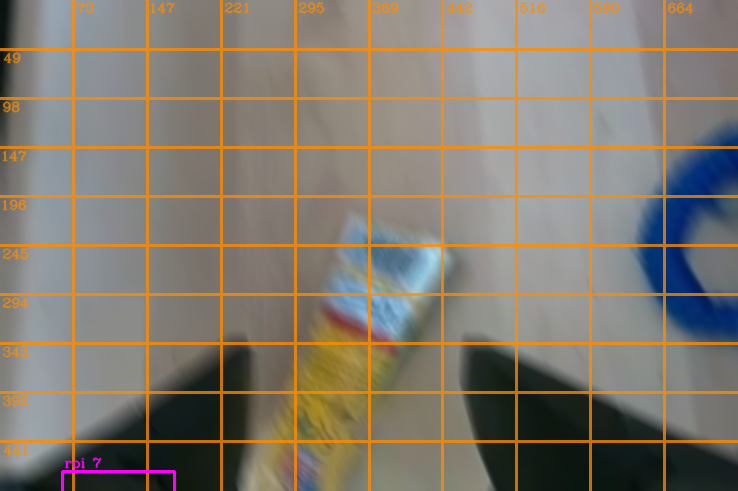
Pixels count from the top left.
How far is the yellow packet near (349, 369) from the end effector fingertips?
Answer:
45 millimeters, roughly.
